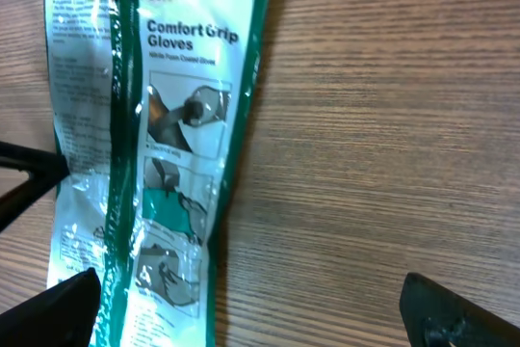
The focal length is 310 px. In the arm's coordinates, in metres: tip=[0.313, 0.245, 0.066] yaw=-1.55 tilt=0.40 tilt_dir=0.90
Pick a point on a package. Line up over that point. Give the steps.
Package: at (153, 59)
Where the gripper would land: (295, 213)
Gap right in the image ~ -0.078 m
Gap up in the image ~ 0.081 m
Image right, in the arm's axes = (cos(yaw), sin(yaw)) = (cos(-1.55), sin(-1.55)) = (0.021, -1.000)
Image up, in the arm's axes = (-sin(yaw), cos(yaw)) = (1.000, 0.021)
Move = gap right * image right + gap up * image up = -0.078 * (0.021, -1.000) + 0.081 * (1.000, 0.021) = (0.079, 0.080) m
Target = tip + move = (0.313, 0.245) + (0.079, 0.080) = (0.392, 0.325) m
Length of the move = sqrt(0.079**2 + 0.080**2) = 0.112 m
Lined up already (within 0.02 m)? 0.112 >= 0.02, so no
